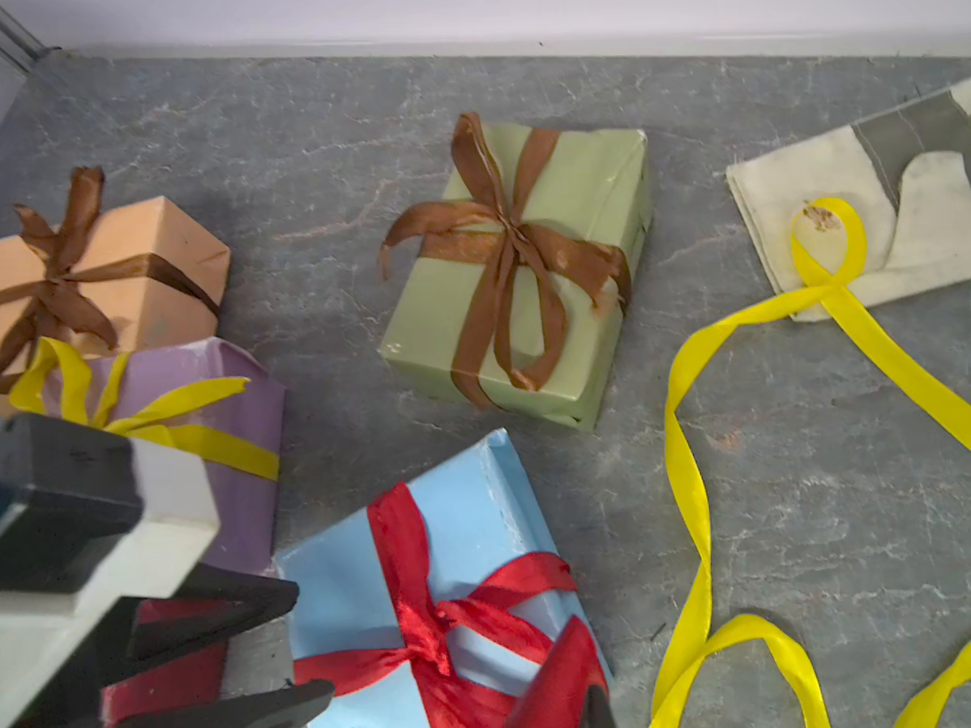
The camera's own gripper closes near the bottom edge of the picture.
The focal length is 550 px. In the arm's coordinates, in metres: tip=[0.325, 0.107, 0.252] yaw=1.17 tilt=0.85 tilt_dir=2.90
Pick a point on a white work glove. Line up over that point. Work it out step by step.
White work glove: pixel (964, 184)
Spot straight below the gripper: (639, 665)
Offset right in the picture ~ 0.229 m
Offset up in the picture ~ 0.280 m
Picture right, in the arm's axes = (cos(yaw), sin(yaw)) = (cos(1.17), sin(1.17)) = (0.390, 0.921)
Picture up, in the arm's axes = (-sin(yaw), cos(yaw)) = (-0.921, 0.390)
Move = offset right * picture right + offset up * picture up = 0.229 * (0.390, 0.921) + 0.280 * (-0.921, 0.390) = (-0.169, 0.320) m
New position = tip + move = (0.325, 0.107) + (-0.169, 0.320) = (0.156, 0.427) m
Length of the move = sqrt((-0.169)**2 + 0.320**2) = 0.362 m
Already lined up (within 0.02 m)? 0.362 >= 0.02, so no
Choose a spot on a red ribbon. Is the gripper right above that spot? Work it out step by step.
Red ribbon: pixel (432, 639)
Spot straight below the gripper: (639, 665)
Offset right in the picture ~ -0.090 m
Offset up in the picture ~ 0.012 m
Picture right, in the arm's axes = (cos(yaw), sin(yaw)) = (cos(1.17), sin(1.17)) = (0.390, 0.921)
Picture up, in the arm's axes = (-sin(yaw), cos(yaw)) = (-0.921, 0.390)
Move = offset right * picture right + offset up * picture up = -0.090 * (0.390, 0.921) + 0.012 * (-0.921, 0.390) = (-0.046, -0.078) m
New position = tip + move = (0.325, 0.107) + (-0.046, -0.078) = (0.279, 0.029) m
Length of the move = sqrt((-0.046)**2 + (-0.078)**2) = 0.091 m
Lined up (within 0.02 m)? 0.091 >= 0.02, so no
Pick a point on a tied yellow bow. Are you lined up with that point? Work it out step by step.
Tied yellow bow: pixel (164, 407)
Spot straight below the gripper: (639, 665)
Offset right in the picture ~ -0.277 m
Offset up in the picture ~ 0.133 m
Picture right, in the arm's axes = (cos(yaw), sin(yaw)) = (cos(1.17), sin(1.17)) = (0.390, 0.921)
Picture up, in the arm's axes = (-sin(yaw), cos(yaw)) = (-0.921, 0.390)
Move = offset right * picture right + offset up * picture up = -0.277 * (0.390, 0.921) + 0.133 * (-0.921, 0.390) = (-0.231, -0.203) m
New position = tip + move = (0.325, 0.107) + (-0.231, -0.203) = (0.094, -0.096) m
Length of the move = sqrt((-0.231)**2 + (-0.203)**2) = 0.308 m
Lined up (within 0.02 m)? 0.308 >= 0.02, so no
